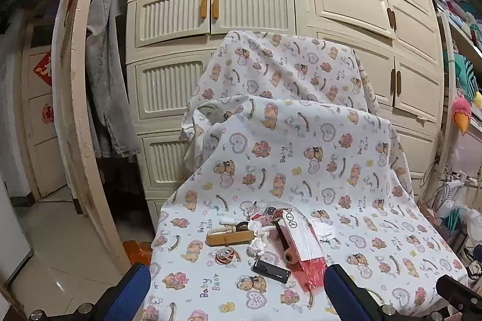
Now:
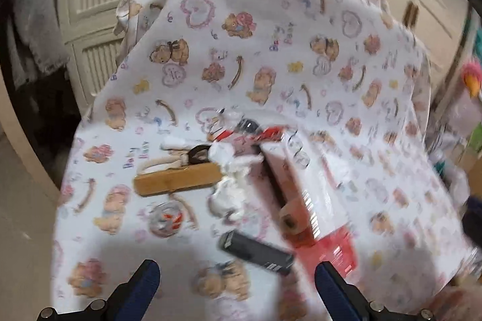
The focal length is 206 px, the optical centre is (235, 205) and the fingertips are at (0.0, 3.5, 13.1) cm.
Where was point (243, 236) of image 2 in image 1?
[263, 261]
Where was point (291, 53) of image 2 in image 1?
[293, 163]
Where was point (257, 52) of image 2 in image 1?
[273, 165]
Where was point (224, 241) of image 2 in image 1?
[253, 265]
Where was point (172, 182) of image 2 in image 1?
[227, 238]
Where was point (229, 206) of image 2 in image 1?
[256, 248]
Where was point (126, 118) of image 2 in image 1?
[196, 204]
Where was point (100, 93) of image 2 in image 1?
[182, 186]
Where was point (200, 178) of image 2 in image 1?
[243, 238]
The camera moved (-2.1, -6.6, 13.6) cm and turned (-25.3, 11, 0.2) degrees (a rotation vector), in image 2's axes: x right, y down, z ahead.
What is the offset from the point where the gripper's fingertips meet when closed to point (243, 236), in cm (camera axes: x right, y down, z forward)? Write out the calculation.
In image 1: (263, 261)
Lens distortion: small
Without the rotation = (263, 261) rotated by (25.3, -11, -0.2) degrees = (222, 168)
Parallax in y = 168 − 236 = -68 px
Pixels from centre = 168 − 205 = -37 px
Depth = (focal length × move down − pixels from centre × move ahead) ÷ parallax = (206 × (-6.6) − (-37) × 13.6) ÷ (-68) = (-1359.6 − (-503.2)) ÷ (-68) = -856.4 ÷ (-68) = 12.6 cm
Right of the camera = (x − centre x) × depth ÷ focal length = (243 − 235) × 12.6 ÷ 206 = 0.5 cm
Down from the camera = (y − centre y) × depth ÷ focal length = (236 − 205) × 12.6 ÷ 206 = 1.9 cm
Offset = (right, down, depth) − fingertips = (0.5, 1.9, 12.6) − (0.0, 3.5, 13.1) = (0.5, -1.6, -0.5) cm
Is that point where the fingertips would close? maybe
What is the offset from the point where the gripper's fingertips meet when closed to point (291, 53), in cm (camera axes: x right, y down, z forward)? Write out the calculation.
In image 1: (293, 163)
Lens distortion: too large to triangulate
Estimated depth ≈ 17.3 cm
Right of the camera ≈ 6.1 cm
Down from the camera ≈ -16.5 cm
Offset = (right, down, depth) − fingertips = (6.1, -16.5, 17.3) − (0.0, 3.5, 13.1) = (6.1, -20.0, 4.2) cm
Is that point where the fingertips would close? no
